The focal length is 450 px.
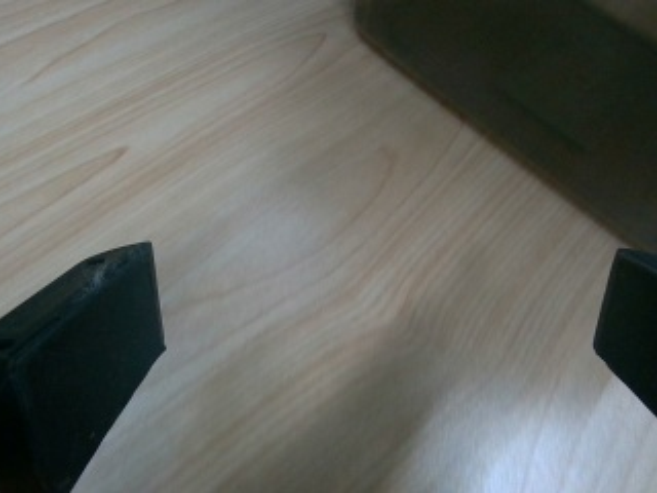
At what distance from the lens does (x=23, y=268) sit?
13.2 centimetres

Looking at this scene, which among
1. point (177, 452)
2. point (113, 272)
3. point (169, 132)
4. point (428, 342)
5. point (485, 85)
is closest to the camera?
point (113, 272)

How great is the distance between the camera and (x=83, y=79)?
16.7cm

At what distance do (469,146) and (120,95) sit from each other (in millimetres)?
134

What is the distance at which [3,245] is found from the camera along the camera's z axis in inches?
5.27

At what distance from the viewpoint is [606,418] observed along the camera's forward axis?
0.13 meters

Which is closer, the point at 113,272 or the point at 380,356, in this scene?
the point at 113,272

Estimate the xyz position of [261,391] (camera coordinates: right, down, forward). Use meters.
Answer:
(-0.018, 0.040, 0.124)

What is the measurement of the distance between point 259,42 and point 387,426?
15.6cm

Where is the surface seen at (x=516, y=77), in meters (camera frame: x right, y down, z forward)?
(0.083, -0.075, 0.196)

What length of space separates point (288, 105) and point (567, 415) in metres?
0.14

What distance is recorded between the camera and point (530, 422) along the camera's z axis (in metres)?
0.13

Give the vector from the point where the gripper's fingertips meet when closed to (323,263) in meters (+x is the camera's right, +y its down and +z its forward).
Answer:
(-0.013, -0.002, 0.030)

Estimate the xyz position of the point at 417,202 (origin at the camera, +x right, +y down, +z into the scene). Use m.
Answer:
(0.032, -0.016, 0.159)

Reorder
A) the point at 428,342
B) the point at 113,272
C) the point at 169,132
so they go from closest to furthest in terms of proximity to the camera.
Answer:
1. the point at 113,272
2. the point at 428,342
3. the point at 169,132

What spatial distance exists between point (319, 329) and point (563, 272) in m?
0.09

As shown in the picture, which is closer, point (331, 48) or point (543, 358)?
point (543, 358)

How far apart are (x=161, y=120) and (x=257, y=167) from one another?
0.132 feet

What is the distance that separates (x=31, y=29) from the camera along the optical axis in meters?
0.17

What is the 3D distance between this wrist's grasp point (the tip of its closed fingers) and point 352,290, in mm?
28

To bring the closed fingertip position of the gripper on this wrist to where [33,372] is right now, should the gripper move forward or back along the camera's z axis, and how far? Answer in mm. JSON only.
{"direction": "back", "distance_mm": 55}

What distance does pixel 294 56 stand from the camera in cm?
18.6

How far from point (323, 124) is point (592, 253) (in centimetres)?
11.0

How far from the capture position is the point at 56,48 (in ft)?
0.56

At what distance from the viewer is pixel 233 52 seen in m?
0.18

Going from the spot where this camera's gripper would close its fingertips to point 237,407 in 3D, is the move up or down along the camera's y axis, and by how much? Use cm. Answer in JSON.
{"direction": "down", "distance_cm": 3.6}

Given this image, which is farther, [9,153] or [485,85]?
[485,85]
